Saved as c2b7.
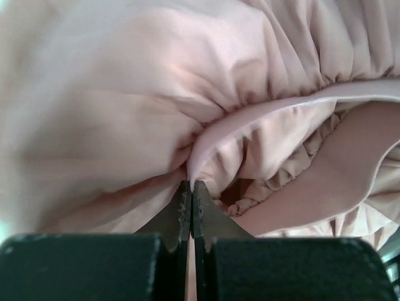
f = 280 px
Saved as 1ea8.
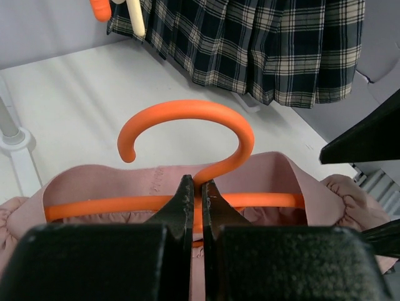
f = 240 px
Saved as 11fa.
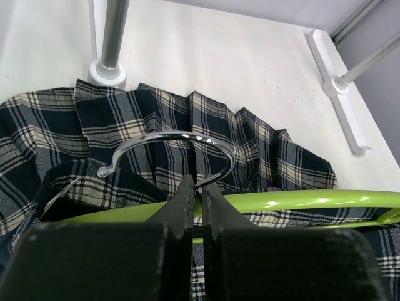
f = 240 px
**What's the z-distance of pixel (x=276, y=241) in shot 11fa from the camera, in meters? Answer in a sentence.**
Its depth is about 0.036 metres.

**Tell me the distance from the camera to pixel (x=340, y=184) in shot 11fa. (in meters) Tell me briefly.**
Roughly 0.500 metres.

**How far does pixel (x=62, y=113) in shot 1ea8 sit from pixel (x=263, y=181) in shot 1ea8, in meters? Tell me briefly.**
About 0.520 metres.

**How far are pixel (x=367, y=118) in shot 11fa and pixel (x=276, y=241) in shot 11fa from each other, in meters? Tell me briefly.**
Somewhere around 0.734 metres.

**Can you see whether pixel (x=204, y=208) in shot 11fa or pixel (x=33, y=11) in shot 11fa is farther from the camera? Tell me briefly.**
Probably pixel (x=33, y=11) in shot 11fa.

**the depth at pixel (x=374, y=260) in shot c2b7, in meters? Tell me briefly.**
Somewhere near 0.033 metres.

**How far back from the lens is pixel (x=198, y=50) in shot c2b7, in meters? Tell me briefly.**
About 0.141 metres from the camera.

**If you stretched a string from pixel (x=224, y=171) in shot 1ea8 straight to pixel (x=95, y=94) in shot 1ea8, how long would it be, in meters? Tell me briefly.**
Somewhere around 0.569 metres.

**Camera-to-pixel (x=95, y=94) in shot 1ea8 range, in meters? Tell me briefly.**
Roughly 0.599 metres.

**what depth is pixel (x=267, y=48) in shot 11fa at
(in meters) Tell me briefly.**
Roughly 0.606 metres from the viewpoint.

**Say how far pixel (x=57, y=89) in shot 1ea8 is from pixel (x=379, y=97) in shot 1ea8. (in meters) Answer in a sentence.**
It's about 0.792 metres.

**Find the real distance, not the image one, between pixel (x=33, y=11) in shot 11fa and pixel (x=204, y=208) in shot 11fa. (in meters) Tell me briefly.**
0.473 metres or so.

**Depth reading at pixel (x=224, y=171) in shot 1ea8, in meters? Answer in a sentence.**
That's 0.121 metres.

